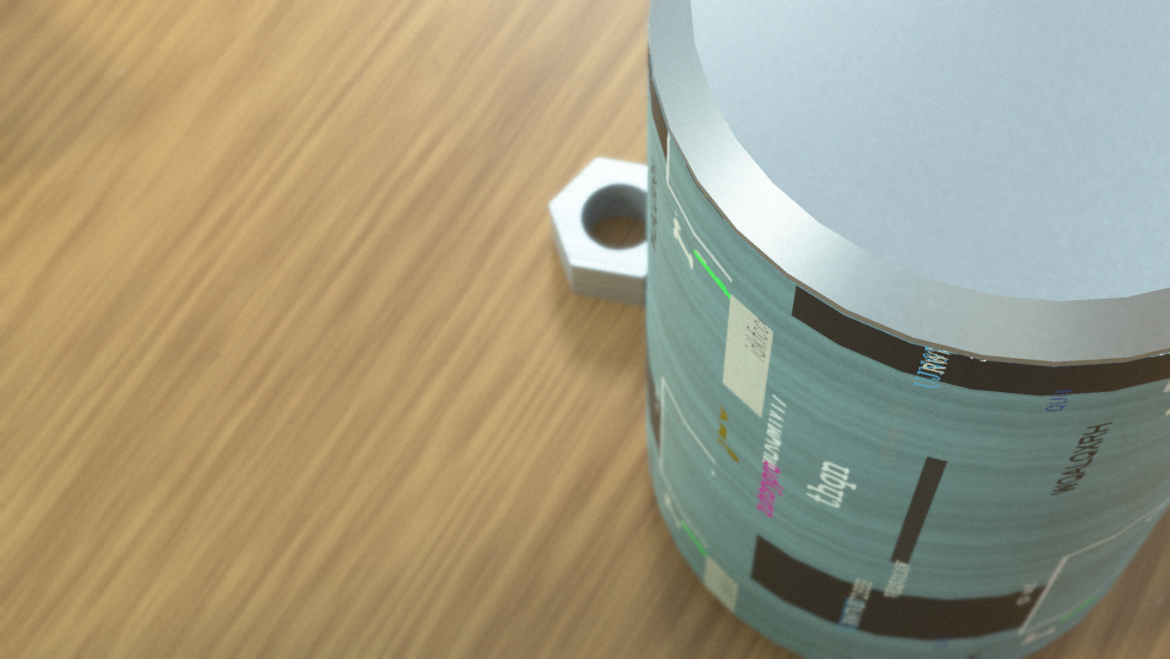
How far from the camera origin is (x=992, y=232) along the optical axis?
165 millimetres

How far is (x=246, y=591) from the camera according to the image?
26.7cm

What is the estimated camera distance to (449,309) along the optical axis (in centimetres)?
28.7

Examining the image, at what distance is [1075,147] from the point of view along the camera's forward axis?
16.9 centimetres

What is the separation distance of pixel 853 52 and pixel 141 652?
0.479 ft

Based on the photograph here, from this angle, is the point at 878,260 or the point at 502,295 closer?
the point at 878,260

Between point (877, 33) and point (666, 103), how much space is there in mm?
21

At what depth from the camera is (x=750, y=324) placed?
18.3 centimetres

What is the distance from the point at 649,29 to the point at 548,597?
0.359 ft

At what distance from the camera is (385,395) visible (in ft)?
0.922

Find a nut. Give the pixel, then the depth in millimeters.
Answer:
(586, 210), 287 millimeters

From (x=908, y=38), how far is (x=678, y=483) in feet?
0.282

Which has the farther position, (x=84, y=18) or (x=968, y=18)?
(x=84, y=18)

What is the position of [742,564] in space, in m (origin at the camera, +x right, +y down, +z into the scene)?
(0.021, 0.031, 0.240)

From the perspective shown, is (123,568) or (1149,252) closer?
(1149,252)

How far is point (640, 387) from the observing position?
0.920 feet

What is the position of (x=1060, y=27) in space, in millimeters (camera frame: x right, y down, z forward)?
(46, -29, 175)

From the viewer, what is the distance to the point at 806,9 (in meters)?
0.177
